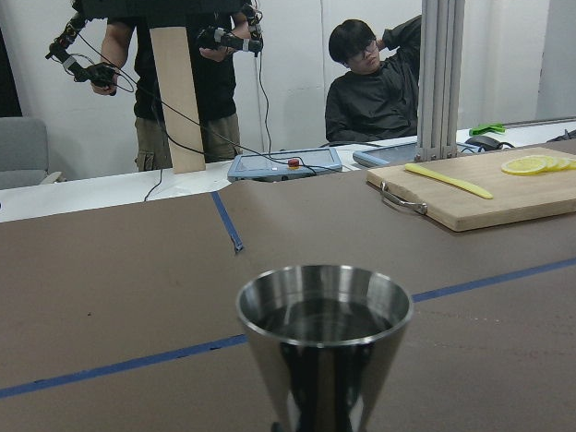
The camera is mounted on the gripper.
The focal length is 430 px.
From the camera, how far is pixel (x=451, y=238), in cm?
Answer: 45.9 cm.
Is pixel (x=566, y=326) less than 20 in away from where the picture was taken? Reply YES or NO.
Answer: YES.
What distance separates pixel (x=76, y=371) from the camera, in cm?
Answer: 29.9 cm.
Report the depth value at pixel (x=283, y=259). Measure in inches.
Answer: 17.3 in.
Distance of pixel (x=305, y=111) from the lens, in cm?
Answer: 266.7 cm.
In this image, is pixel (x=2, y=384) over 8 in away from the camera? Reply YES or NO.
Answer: YES.
